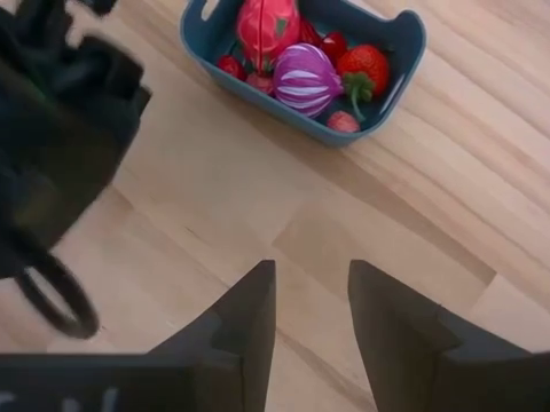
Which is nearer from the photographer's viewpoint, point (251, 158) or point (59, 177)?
point (59, 177)

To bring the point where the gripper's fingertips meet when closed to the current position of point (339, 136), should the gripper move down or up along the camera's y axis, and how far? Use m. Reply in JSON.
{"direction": "up", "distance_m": 0.065}

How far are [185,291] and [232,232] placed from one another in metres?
0.058

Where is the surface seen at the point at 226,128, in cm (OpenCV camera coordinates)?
(-4.0, -6.3, 30.7)

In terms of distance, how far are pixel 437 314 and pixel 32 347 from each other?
0.324 meters

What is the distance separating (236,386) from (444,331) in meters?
0.037

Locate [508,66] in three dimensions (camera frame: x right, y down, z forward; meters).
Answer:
(0.196, -0.117, 0.306)

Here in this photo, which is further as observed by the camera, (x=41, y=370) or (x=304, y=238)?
(x=304, y=238)

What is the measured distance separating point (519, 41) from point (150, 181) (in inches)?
13.01

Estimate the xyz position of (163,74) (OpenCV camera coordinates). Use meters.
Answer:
(-0.094, -0.111, 0.315)

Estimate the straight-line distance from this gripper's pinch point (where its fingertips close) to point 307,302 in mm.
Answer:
186

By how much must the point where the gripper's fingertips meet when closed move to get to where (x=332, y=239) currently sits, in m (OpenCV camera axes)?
(0.033, 0.007, 0.183)

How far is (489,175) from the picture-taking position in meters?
0.295

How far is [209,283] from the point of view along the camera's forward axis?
0.955 ft

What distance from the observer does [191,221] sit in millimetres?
298

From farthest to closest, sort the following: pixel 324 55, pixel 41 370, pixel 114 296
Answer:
pixel 114 296 → pixel 324 55 → pixel 41 370

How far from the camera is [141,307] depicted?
29.1cm

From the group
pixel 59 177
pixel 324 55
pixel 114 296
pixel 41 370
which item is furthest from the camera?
pixel 114 296

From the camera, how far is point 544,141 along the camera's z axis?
11.68 inches

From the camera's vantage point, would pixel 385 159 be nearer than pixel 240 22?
No

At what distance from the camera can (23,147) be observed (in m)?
0.103

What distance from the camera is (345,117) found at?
0.281 metres

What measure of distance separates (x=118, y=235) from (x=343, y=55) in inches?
8.87

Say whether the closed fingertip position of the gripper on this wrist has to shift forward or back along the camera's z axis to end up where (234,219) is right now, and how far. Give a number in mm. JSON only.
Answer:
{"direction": "forward", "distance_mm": 188}

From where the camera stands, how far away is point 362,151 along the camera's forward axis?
0.986ft

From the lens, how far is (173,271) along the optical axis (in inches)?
11.55

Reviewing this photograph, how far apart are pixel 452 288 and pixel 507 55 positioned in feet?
0.661
